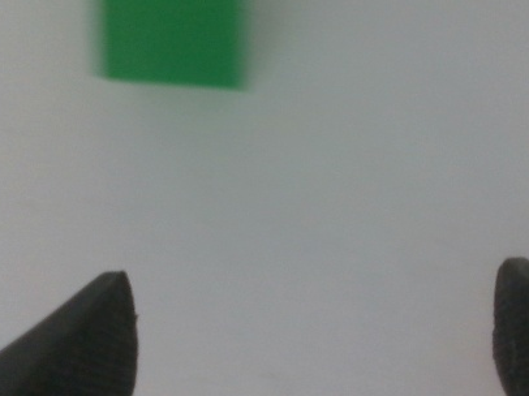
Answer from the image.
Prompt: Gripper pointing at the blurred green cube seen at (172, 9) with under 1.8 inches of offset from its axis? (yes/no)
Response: no

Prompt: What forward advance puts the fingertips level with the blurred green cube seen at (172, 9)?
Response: around 111 millimetres

